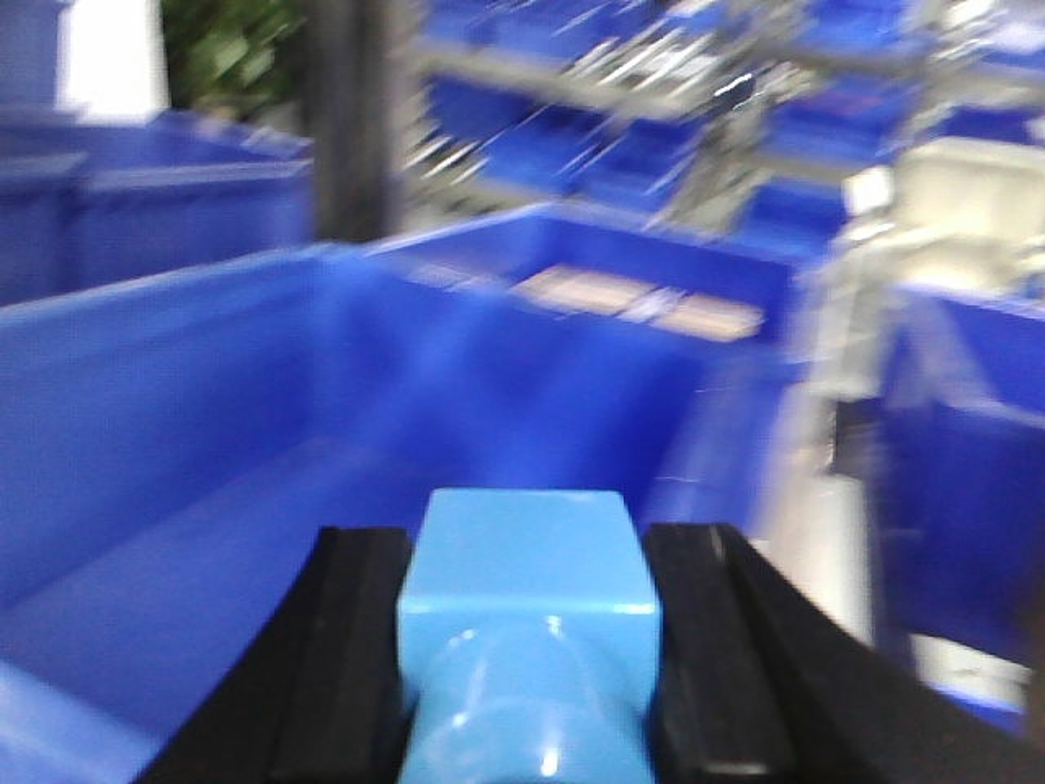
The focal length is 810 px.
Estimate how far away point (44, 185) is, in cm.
67.8
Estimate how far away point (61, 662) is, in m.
0.391
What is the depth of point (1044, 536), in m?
0.510
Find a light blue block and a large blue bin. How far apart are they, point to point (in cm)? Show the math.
Light blue block: pixel (531, 608), depth ≈ 9.1 cm
Large blue bin: pixel (959, 482), depth ≈ 52.7 cm
Gap across the image ≈ 28.6 cm
Depth gap = 52.7 - 9.1 = 43.6 cm
Straight-line distance = sqrt(gap across the image^2 + depth gap^2) = sqrt(28.6^2 + 43.6^2) = 52.1 cm
